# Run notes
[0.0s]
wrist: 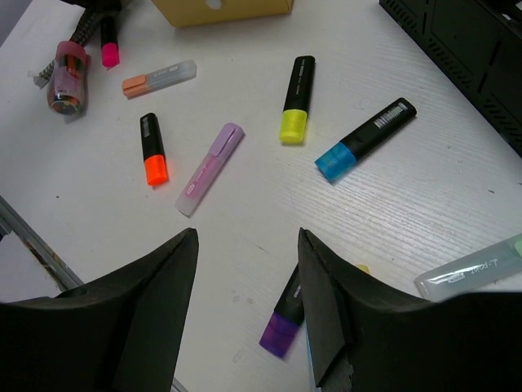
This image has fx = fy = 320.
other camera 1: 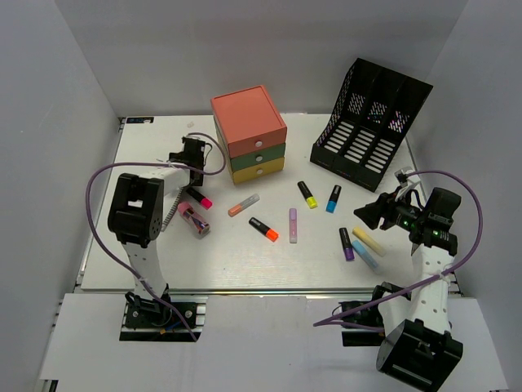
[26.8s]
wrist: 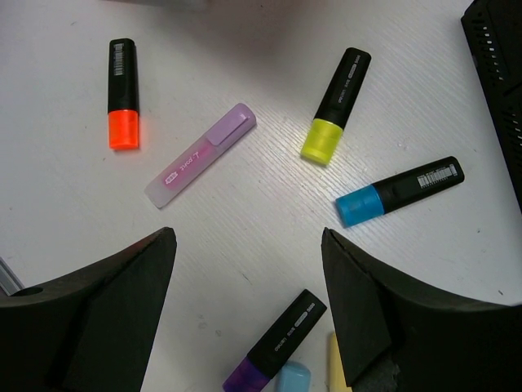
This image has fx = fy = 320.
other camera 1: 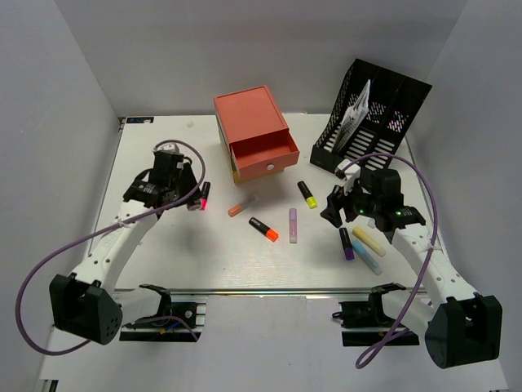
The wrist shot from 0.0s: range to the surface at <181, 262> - 119 millimeters
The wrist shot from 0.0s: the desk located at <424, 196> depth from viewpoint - 284 millimeters
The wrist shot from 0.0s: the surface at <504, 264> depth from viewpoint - 238 millimeters
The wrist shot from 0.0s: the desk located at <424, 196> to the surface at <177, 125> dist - 305 millimeters
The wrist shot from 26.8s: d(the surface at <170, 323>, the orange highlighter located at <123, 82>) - 221 millimeters
